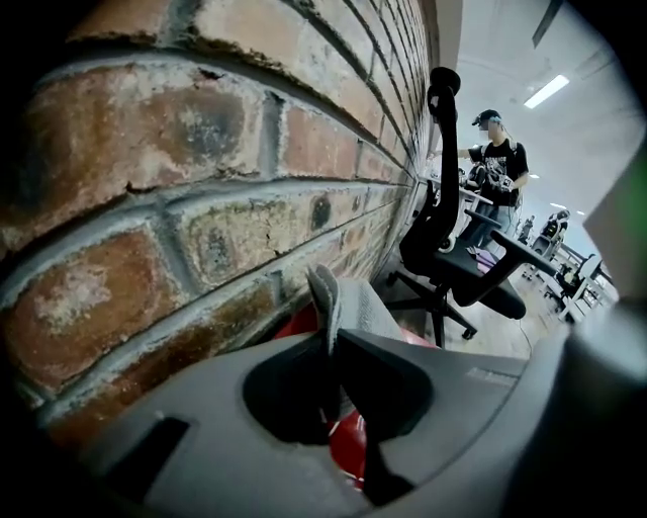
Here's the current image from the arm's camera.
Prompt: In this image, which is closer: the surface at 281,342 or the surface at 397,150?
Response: surface at 281,342

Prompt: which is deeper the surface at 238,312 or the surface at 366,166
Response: surface at 366,166

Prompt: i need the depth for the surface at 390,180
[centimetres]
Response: 35.0

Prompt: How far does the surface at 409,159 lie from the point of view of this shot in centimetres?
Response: 52.2

